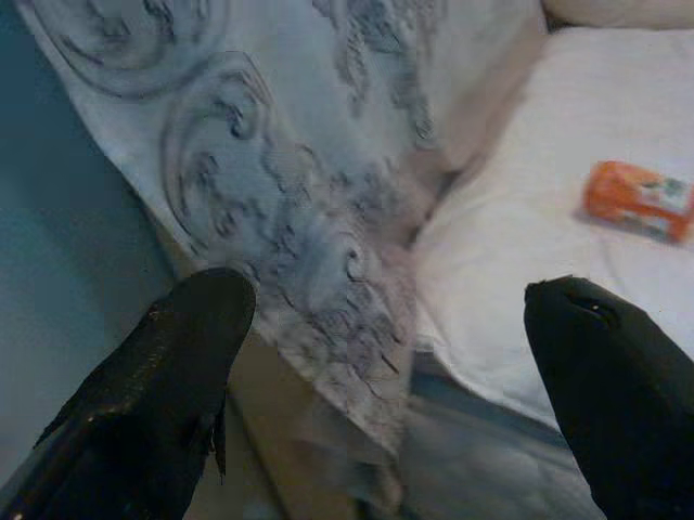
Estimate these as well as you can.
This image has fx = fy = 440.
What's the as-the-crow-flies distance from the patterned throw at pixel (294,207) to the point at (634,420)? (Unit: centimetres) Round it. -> approximately 23 centimetres
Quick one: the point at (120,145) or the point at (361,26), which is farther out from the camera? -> the point at (361,26)
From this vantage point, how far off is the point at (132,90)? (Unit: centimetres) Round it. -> approximately 20 centimetres
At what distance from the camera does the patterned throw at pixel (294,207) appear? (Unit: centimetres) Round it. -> approximately 28 centimetres
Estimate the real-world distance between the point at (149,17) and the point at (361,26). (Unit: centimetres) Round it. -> approximately 20 centimetres
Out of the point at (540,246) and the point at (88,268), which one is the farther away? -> the point at (540,246)
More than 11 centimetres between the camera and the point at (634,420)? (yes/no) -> no
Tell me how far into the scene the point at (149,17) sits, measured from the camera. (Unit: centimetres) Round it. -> approximately 20 centimetres
